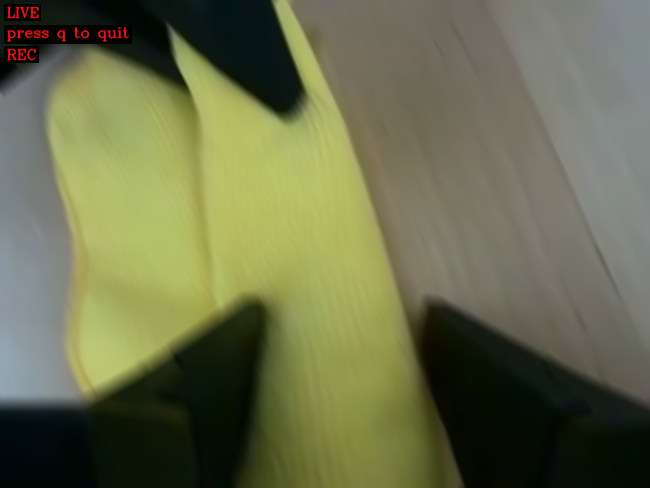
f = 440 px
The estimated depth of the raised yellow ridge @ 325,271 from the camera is 10 cm.
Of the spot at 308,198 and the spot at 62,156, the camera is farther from the spot at 62,156.
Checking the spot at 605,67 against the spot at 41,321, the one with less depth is the spot at 605,67.
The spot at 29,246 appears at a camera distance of 16 cm.
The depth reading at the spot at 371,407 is 9 cm.
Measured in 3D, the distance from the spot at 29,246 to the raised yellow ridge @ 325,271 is 12 cm.
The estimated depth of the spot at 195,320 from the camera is 12 cm.
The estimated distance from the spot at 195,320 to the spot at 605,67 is 12 cm.
